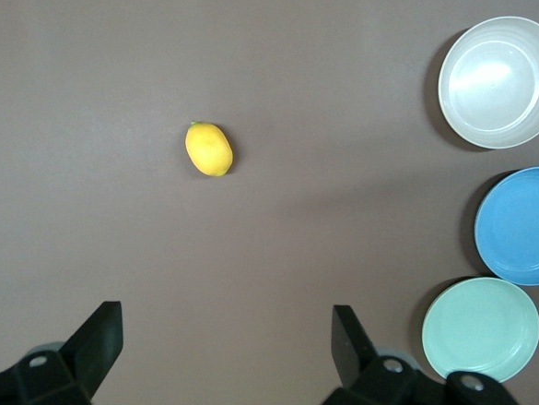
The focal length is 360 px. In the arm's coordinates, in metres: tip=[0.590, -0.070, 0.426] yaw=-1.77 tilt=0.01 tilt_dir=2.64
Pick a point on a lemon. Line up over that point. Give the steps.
Lemon: at (206, 144)
Going straight down, the gripper lands at: (244, 200)
Error right in the picture ≈ -0.052 m
Error up in the picture ≈ 0.091 m
Picture right, in the arm's axes = (cos(yaw), sin(yaw)) = (cos(-1.77), sin(-1.77)) = (-0.198, -0.980)
Picture up, in the arm's axes = (-sin(yaw), cos(yaw)) = (0.980, -0.198)
Move = error right × picture right + error up × picture up = -0.052 × (-0.198, -0.980) + 0.091 × (0.980, -0.198) = (0.099, 0.033) m
Goal = tip + move = (0.590, -0.070) + (0.099, 0.033) = (0.689, -0.037) m
Length of the move = √(0.099² + 0.033²) = 0.104 m
Lined up before the move (within 0.02 m)? 0.104 ≥ 0.02, so no
